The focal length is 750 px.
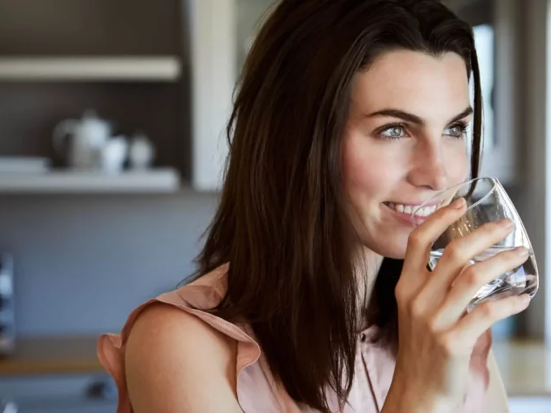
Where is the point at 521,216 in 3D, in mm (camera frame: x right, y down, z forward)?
(909, 37, 2792)

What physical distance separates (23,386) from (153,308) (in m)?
1.49

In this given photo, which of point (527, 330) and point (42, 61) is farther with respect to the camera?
point (527, 330)

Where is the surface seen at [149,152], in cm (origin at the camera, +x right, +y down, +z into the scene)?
(-43, -19, 260)

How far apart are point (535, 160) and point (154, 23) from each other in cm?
148

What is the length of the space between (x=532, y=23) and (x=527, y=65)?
149mm

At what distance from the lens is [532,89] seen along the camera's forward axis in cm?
269

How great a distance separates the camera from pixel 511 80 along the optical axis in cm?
270

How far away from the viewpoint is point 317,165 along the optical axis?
41.7 inches

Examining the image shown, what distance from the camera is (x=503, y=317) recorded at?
0.81 m

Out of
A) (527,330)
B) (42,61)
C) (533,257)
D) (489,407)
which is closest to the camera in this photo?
(533,257)

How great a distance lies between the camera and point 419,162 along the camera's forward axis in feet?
3.41

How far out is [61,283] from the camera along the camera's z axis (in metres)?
2.85

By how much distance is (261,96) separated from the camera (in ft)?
3.64

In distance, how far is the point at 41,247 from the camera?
111 inches

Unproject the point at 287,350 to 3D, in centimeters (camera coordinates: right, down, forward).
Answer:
(2, 20, 106)

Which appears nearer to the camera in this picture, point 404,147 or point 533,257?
point 533,257

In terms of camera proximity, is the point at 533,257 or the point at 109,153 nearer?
the point at 533,257

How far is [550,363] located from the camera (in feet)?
8.06

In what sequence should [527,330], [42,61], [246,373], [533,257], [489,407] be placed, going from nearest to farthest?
[533,257]
[246,373]
[489,407]
[42,61]
[527,330]

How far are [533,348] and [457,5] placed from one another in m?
1.23

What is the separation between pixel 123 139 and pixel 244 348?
1720 mm

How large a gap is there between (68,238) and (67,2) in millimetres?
879
